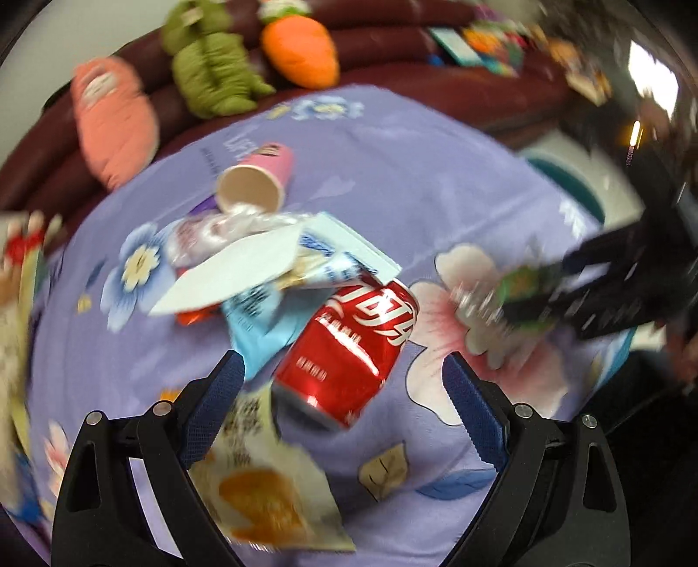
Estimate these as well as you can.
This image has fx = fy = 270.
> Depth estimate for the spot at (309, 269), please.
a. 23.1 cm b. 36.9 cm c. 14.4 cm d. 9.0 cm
c
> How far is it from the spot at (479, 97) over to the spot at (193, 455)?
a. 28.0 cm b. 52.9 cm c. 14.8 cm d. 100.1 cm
d
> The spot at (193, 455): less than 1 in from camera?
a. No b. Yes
a
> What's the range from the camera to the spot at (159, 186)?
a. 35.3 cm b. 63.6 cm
a
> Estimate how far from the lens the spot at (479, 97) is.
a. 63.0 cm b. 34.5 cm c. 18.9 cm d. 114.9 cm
a
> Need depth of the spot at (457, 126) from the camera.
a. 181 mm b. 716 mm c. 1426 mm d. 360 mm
d
